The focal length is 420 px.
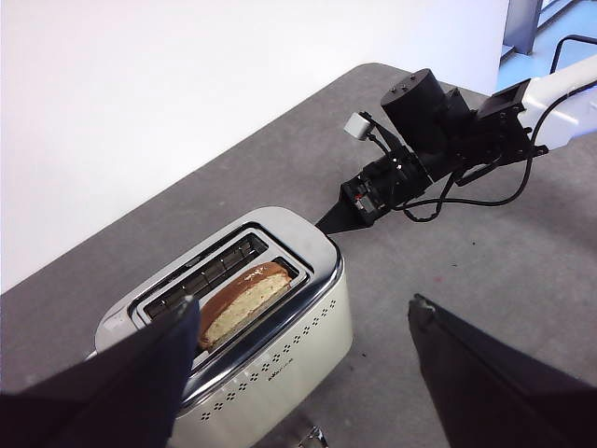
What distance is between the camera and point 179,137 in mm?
821

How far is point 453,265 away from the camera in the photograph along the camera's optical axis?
0.635 metres

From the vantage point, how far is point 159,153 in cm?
80.6

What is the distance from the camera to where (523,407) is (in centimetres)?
7.6

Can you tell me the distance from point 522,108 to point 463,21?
1138 millimetres

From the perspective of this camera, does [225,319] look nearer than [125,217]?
Yes

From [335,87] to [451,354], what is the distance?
1.001 m

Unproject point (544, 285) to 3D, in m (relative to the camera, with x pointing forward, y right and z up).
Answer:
(0.588, 0.329, -0.084)

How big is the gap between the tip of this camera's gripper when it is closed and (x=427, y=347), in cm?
3.8

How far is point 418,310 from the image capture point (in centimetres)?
12.2

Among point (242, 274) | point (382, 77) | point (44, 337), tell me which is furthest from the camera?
point (382, 77)

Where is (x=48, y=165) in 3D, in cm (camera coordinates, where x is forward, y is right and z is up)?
(67.6, -40.9, 9.3)

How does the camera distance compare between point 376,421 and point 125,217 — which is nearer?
point 376,421

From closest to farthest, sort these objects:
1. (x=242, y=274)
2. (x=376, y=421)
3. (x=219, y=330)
(x=219, y=330) < (x=242, y=274) < (x=376, y=421)

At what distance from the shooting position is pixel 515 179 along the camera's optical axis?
2.432 ft

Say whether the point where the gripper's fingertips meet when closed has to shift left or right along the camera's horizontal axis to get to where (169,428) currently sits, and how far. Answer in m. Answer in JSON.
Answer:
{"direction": "left", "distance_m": 0.034}

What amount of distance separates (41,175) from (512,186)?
77.6 centimetres

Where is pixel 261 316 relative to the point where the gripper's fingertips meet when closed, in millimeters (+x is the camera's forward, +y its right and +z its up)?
(273, -42, -62)

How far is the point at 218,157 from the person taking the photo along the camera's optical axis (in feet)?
2.961

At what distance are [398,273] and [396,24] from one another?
80.2 centimetres

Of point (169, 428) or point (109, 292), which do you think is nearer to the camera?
point (169, 428)

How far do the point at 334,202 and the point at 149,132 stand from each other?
0.358 metres

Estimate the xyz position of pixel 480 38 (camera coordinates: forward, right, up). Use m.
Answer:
(1.543, 0.634, 0.673)

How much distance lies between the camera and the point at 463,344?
96 millimetres

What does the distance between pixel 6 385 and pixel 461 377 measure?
28.00 inches

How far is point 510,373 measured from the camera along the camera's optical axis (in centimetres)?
8.4

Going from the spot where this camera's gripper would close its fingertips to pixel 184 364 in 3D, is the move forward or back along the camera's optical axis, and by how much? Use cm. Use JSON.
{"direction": "back", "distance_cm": 1.9}
